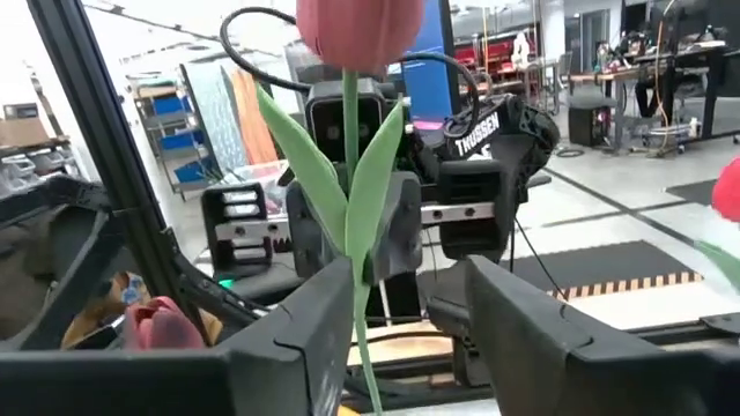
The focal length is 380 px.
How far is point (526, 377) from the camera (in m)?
0.07
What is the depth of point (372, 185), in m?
0.14
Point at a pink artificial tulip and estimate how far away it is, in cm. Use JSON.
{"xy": [359, 32], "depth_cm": 10.2}
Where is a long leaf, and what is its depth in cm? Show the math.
Pixel: (309, 163)
Endpoints: (293, 171), (324, 155)
Span in pixels = √((324 - 293)² + (171 - 155)²) = 35 px
Real span ≈ 1.3 cm
Depth = focal length × real span / span in pixels = 380 × 1.3 / 35 = 14.1 cm
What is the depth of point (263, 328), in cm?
6.4
